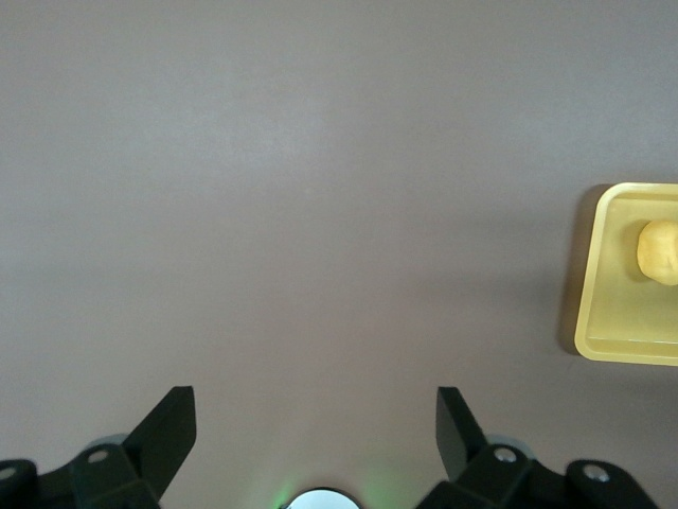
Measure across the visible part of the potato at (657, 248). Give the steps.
Real size ≈ 8.2 cm
Opposite edges: (657, 221), (657, 281)
Size in pixels = 281 - 221 = 60 px
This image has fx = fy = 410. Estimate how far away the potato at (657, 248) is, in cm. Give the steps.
Depth = focal length * real size / size in pixels = 410 * 8.2 / 60 = 56.0 cm
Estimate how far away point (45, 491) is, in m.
0.099
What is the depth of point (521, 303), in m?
0.620
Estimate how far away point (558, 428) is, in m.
0.654
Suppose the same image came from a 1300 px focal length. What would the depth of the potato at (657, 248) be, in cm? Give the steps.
Depth = focal length * real size / size in pixels = 1300 * 8.2 / 60 = 177.7 cm
